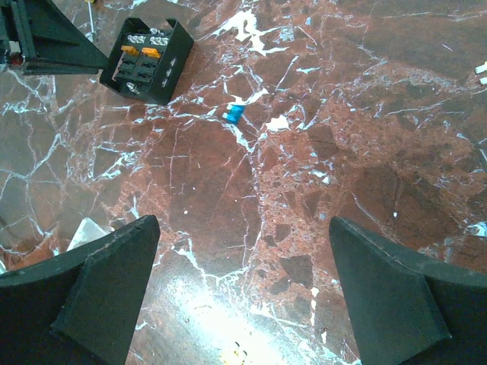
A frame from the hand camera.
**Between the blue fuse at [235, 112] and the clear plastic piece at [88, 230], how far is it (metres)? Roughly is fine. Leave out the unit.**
0.20

